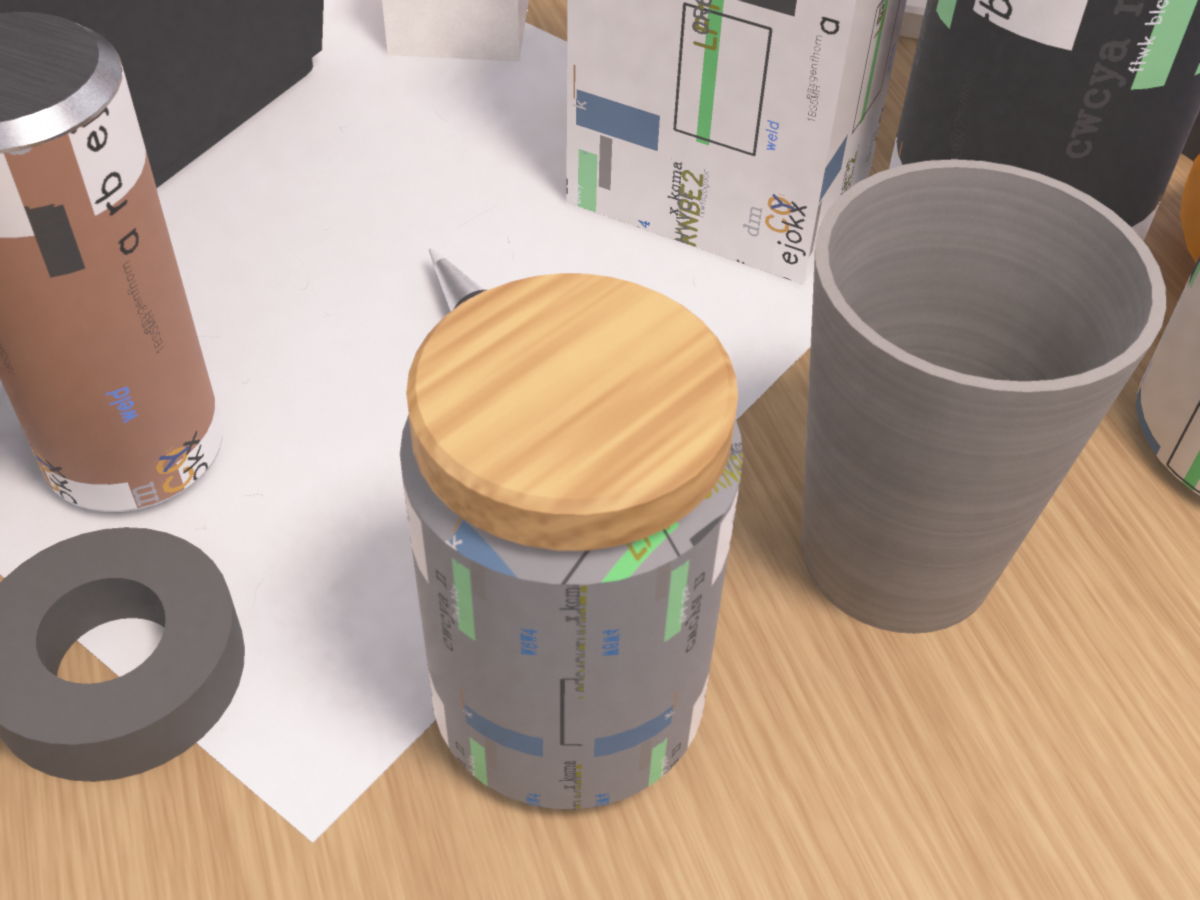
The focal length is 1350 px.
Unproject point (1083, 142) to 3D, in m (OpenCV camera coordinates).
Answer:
(0.140, -0.089, 0.393)

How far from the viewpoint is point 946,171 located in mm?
333

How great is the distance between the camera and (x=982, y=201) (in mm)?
338

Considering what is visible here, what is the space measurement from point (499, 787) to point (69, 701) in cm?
10.7

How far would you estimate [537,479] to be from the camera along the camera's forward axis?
249 millimetres

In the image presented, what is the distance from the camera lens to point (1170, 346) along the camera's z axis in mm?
398

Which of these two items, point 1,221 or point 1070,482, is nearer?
point 1,221

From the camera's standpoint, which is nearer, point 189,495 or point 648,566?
point 648,566

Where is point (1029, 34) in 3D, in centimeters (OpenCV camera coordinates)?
(11.9, -11.5, 37.5)

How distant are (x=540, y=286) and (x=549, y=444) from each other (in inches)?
1.73

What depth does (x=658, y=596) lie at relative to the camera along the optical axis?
0.269m

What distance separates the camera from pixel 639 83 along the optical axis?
43.8 centimetres

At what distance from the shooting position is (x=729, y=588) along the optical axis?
0.381 metres

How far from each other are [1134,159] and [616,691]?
23.4cm

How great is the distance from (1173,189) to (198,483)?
36.5 cm

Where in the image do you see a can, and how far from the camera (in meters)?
(92, 281), 0.327 meters

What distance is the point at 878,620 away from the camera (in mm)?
370

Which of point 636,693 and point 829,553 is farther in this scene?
point 829,553
